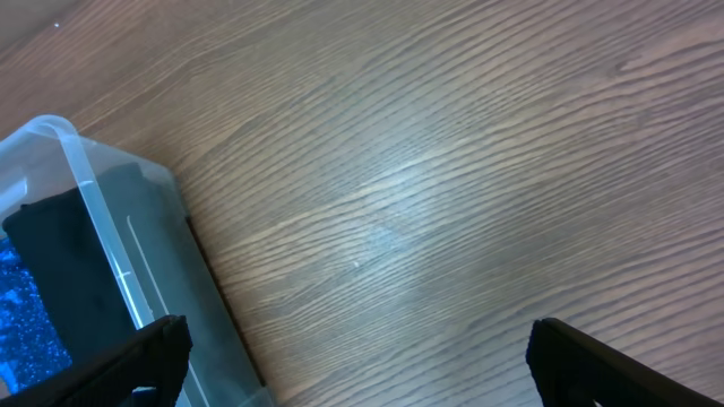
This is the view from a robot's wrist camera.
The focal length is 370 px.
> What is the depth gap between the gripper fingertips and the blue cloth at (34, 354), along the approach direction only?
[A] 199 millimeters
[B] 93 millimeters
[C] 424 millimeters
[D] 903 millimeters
A
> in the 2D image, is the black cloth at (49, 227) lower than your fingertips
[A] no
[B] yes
A
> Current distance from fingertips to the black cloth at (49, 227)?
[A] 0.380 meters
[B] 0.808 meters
A
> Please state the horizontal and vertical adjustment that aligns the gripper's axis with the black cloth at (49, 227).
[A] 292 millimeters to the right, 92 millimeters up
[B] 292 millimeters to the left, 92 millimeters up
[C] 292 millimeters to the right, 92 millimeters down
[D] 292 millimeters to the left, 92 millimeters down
D
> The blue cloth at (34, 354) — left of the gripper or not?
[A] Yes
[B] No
A
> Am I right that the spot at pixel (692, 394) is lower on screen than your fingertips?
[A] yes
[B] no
A
